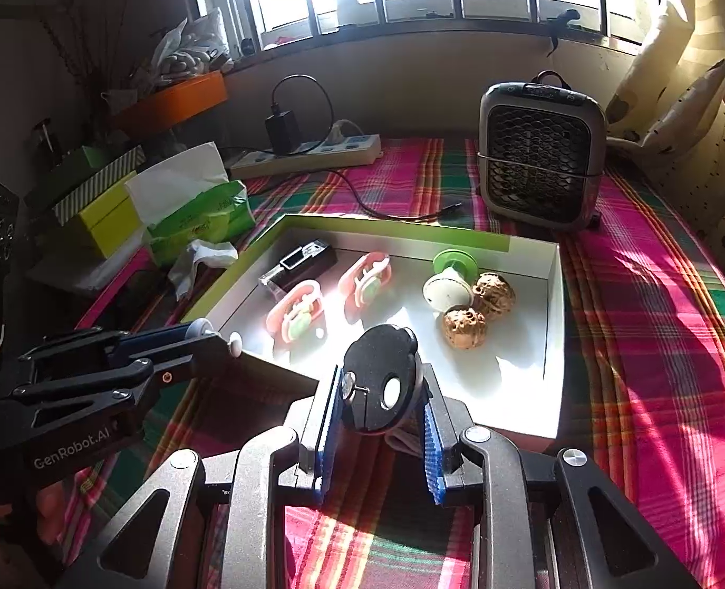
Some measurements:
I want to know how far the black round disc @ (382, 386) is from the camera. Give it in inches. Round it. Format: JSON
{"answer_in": 4}
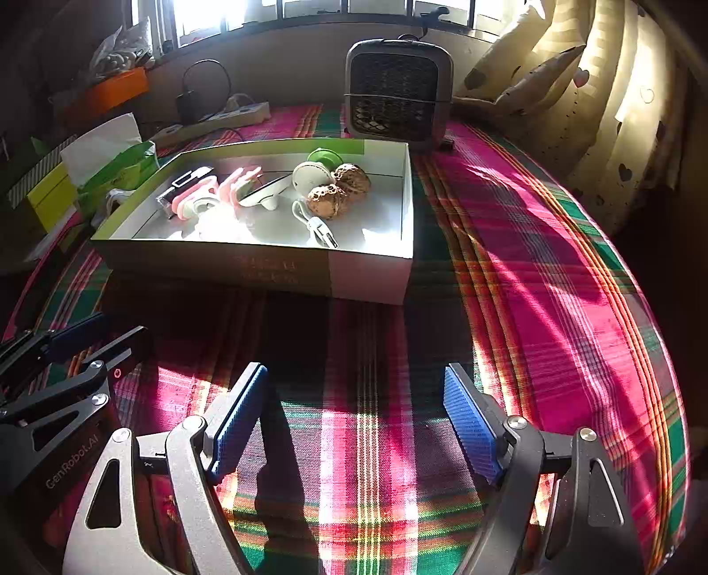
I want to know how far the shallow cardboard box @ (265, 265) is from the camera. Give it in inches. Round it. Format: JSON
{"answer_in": 5}
